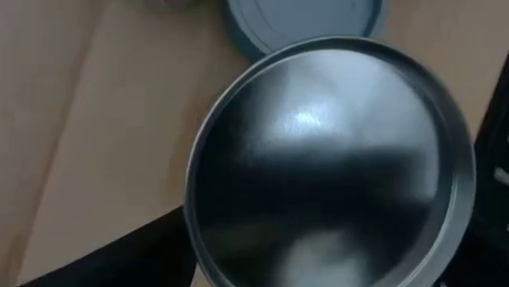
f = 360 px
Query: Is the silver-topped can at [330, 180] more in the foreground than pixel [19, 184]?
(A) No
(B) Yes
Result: (B)
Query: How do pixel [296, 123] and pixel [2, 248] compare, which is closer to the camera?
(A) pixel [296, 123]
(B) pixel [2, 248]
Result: (A)
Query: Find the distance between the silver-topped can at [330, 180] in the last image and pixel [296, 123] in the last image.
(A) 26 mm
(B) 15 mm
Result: (B)
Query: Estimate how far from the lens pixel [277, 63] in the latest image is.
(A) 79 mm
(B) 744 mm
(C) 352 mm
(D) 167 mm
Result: (A)
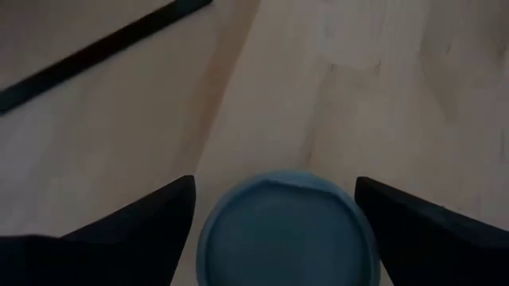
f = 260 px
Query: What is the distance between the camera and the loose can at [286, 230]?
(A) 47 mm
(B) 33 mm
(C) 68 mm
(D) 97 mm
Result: (D)
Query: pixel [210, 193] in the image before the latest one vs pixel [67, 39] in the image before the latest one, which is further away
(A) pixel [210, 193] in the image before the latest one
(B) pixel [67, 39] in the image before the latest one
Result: (B)
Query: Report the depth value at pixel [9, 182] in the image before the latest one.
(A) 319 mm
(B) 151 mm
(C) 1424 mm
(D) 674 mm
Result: (B)
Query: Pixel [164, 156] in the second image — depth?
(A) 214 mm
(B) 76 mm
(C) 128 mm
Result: (C)
